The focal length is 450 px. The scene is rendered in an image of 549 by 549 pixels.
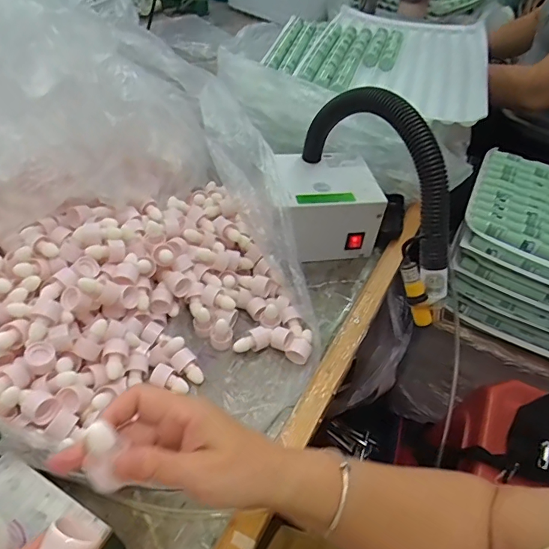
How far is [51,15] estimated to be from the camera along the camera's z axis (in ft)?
1.260

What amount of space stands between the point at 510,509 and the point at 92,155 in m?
0.503

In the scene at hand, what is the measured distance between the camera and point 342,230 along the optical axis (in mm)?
642

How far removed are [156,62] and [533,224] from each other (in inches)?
25.27

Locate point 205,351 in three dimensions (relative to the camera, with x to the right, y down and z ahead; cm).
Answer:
(-8.2, 9.2, 53.2)

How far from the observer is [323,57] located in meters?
0.775

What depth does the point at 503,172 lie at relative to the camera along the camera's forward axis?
873mm

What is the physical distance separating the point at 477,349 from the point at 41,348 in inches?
29.13

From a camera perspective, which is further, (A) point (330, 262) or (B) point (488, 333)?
(B) point (488, 333)

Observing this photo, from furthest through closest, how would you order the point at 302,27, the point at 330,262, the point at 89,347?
1. the point at 302,27
2. the point at 330,262
3. the point at 89,347

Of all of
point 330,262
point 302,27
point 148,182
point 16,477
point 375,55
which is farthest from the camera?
point 302,27

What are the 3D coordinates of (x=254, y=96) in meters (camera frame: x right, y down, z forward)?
(-0.031, -0.271, 0.681)

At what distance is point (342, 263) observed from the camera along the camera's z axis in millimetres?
658

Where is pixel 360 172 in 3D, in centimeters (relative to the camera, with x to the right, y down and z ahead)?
(12.2, -14.5, 63.7)

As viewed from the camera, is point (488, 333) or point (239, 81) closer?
point (239, 81)

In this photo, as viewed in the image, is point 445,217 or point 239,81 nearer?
point 445,217

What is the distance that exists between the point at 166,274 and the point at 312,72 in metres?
0.418

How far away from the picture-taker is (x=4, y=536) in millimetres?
322

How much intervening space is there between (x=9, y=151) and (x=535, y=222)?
0.774 m

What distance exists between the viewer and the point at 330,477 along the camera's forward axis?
0.313 m

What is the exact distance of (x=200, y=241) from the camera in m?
0.575

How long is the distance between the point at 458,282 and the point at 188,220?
498mm

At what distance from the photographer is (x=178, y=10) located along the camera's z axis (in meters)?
1.368
